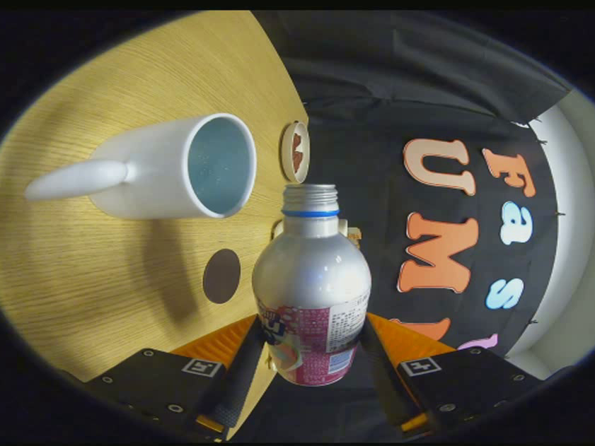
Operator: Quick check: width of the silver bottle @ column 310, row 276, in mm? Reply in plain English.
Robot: Edge to edge, the silver bottle @ column 310, row 276 spans 64 mm.
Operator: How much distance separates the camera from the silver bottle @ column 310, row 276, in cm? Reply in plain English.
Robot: Looking through the camera, the silver bottle @ column 310, row 276 is about 10.4 cm away.
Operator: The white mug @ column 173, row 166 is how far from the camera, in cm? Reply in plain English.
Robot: Measured from the camera, the white mug @ column 173, row 166 is 9.2 cm away.
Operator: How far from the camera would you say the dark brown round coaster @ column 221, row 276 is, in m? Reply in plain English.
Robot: Relative to the camera, the dark brown round coaster @ column 221, row 276 sits at a depth of 0.322 m.
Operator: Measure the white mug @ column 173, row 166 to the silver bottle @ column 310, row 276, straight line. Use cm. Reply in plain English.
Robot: The 3D distance between the white mug @ column 173, row 166 and the silver bottle @ column 310, row 276 comes to 8.9 cm.
